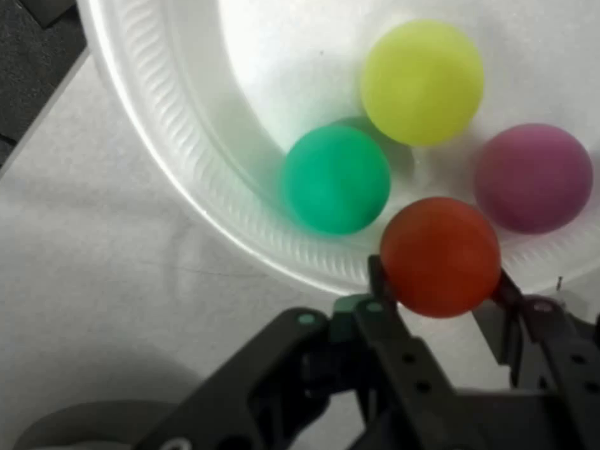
### How far back from the lens is the spot at pixel (x=319, y=243)?
a: 19.5 cm
b: 10.8 cm
a

### Is the spot at pixel (x=504, y=331) located more distant from the camera compared to the spot at pixel (x=508, y=107)?
a: Yes
b: No
b

### How far away from the viewer does the spot at pixel (x=133, y=374) sit?
a: 25.9 cm
b: 50.3 cm
a

### Which one's nearer, the spot at pixel (x=485, y=327) or the spot at pixel (x=341, y=121)?
a: the spot at pixel (x=341, y=121)
b: the spot at pixel (x=485, y=327)
b

### I want to know how far the spot at pixel (x=420, y=228) is from the camera.
a: 14.4 cm
b: 6.6 cm
a

### what is distance between the spot at pixel (x=341, y=121) and the spot at pixel (x=485, y=327)
a: 39.7 cm
b: 19.2 cm
c: 9.3 cm
c

